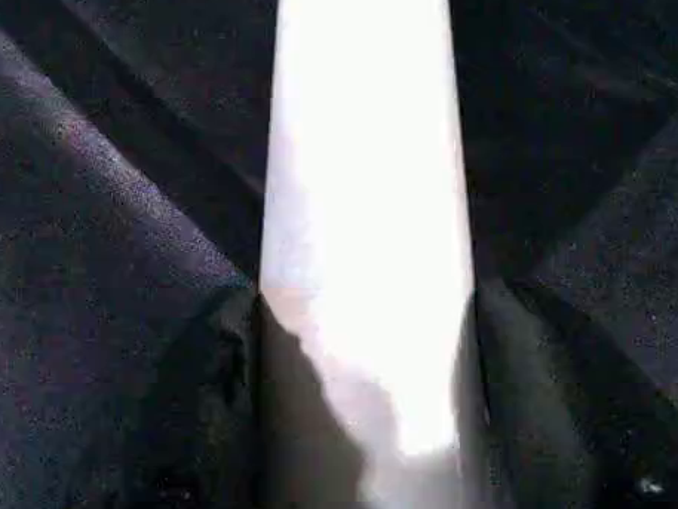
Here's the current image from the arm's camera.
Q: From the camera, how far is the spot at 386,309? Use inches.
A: 3.5 inches or so.
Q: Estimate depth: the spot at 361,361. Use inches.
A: It's 3.4 inches away.
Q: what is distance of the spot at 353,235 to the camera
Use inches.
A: I'd estimate 3.7 inches.
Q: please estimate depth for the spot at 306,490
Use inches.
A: It's 3.3 inches away.
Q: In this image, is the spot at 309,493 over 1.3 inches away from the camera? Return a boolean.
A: True
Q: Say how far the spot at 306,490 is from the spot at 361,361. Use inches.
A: Just about 0.8 inches.
